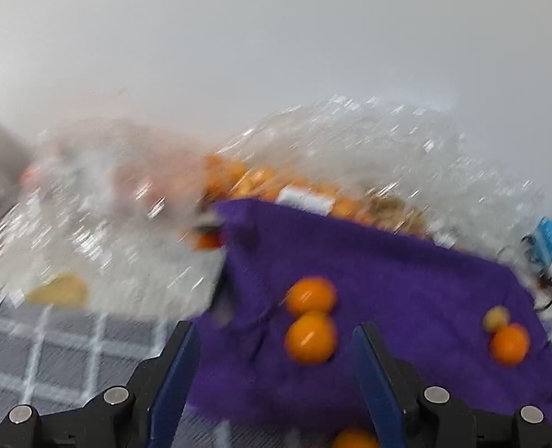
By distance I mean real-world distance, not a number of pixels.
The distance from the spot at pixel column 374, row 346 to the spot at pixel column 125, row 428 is 72 millimetres.
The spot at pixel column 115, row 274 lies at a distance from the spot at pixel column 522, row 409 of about 263 millimetres.
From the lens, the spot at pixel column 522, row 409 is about 58 millimetres away.
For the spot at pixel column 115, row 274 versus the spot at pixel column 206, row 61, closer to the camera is the spot at pixel column 115, row 274.
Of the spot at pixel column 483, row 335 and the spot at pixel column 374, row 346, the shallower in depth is the spot at pixel column 374, row 346.
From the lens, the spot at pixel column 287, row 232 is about 327 millimetres away.
